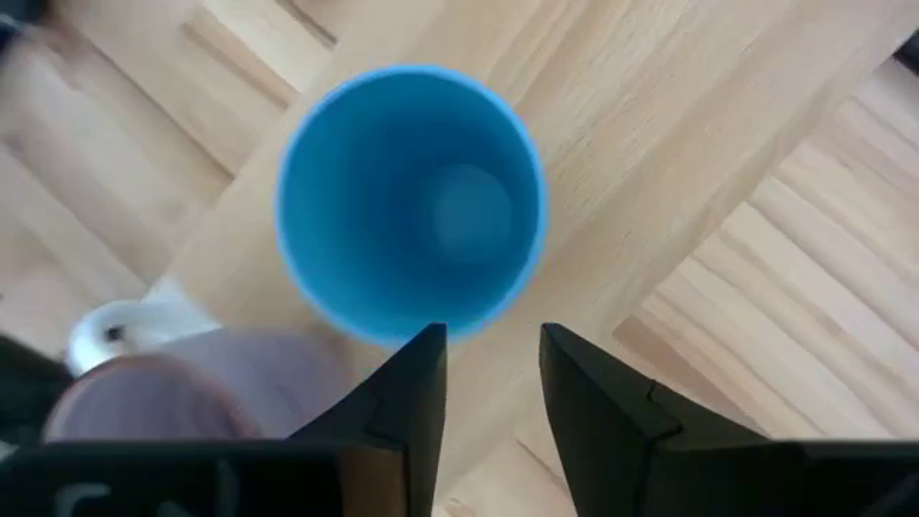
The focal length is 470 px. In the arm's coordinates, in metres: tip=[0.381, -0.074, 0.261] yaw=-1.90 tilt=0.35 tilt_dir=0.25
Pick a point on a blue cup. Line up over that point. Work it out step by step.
Blue cup: at (420, 220)
Where the gripper would land: (528, 284)
Gap right in the image ≈ -0.053 m
Gap up in the image ≈ 0.032 m
Image right, in the arm's axes = (cos(yaw), sin(yaw)) = (cos(-1.90), sin(-1.90)) = (-0.323, -0.946)
Image up, in the arm's axes = (-sin(yaw), cos(yaw)) = (0.946, -0.323)
Move = gap right × image right + gap up × image up = -0.053 × (-0.323, -0.946) + 0.032 × (0.946, -0.323) = (0.047, 0.040) m
Target = tip + move = (0.381, -0.074) + (0.047, 0.040) = (0.428, -0.034) m
Distance to move = √(0.047² + 0.040²) = 0.062 m
Already lined up (within 0.02 m)? 0.062 ≥ 0.02, so no
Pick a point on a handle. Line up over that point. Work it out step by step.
Handle: at (145, 323)
Where the gripper would land: (528, 284)
Gap right in the image ≈ -0.171 m
Gap up in the image ≈ -0.016 m
Image right, in the arm's axes = (cos(yaw), sin(yaw)) = (cos(-1.90), sin(-1.90)) = (-0.323, -0.946)
Image up, in the arm's axes = (-sin(yaw), cos(yaw)) = (0.946, -0.323)
Move = gap right × image right + gap up × image up = -0.171 × (-0.323, -0.946) + (-0.016) × (0.946, -0.323) = (0.040, 0.167) m
Target = tip + move = (0.381, -0.074) + (0.040, 0.167) = (0.421, 0.093) m
Distance to move = √(0.040² + 0.167²) = 0.172 m
Already lined up (within 0.02 m)? 0.172 ≥ 0.02, so no
